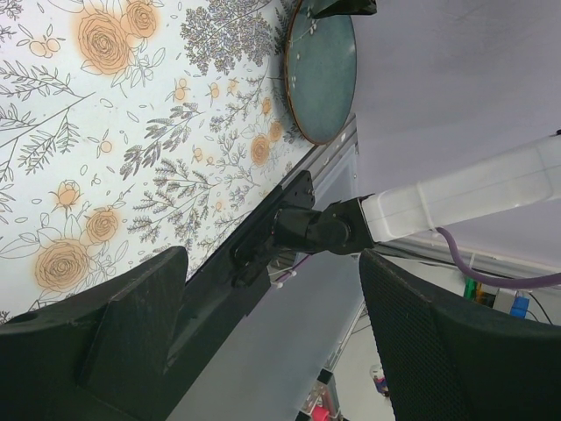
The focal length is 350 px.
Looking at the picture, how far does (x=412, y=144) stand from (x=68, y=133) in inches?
22.20

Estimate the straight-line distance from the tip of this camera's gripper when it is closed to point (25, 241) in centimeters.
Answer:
19.4

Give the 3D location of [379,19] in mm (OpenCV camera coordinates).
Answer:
(163, -300, 526)

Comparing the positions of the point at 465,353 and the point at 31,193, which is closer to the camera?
the point at 465,353

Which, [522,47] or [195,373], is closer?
[195,373]

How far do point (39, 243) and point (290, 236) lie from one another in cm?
29.2

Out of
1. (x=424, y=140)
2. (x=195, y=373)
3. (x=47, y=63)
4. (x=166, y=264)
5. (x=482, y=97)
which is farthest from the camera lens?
(x=424, y=140)

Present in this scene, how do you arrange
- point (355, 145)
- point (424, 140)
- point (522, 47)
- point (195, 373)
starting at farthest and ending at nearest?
point (355, 145), point (424, 140), point (522, 47), point (195, 373)

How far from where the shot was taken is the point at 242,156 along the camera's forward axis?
41.4cm

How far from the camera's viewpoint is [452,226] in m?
0.696

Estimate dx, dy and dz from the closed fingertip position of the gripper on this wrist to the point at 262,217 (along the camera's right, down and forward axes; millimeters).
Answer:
(-14, -12, 315)

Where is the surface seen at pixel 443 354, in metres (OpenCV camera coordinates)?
(0.037, 0.031, 0.075)

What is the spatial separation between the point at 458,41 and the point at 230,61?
1.139 feet

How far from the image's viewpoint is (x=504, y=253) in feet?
2.200

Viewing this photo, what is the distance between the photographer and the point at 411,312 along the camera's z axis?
9.2 centimetres

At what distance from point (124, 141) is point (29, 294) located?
5.34 inches

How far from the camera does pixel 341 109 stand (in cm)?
57.2

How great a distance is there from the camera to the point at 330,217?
423mm

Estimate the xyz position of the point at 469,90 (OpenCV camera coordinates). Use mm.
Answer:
(303, -190, 526)

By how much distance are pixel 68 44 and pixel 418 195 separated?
344 millimetres

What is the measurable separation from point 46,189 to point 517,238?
73.6 centimetres

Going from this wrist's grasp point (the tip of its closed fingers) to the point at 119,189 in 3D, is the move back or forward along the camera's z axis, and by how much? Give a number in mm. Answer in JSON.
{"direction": "forward", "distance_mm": 141}

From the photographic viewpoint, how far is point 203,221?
1.248ft

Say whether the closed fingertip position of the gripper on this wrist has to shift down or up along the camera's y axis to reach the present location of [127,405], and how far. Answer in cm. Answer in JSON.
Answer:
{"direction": "down", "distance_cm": 3.4}

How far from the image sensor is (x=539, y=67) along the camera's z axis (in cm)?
46.3

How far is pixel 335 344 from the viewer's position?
2.732ft

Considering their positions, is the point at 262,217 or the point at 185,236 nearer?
the point at 185,236
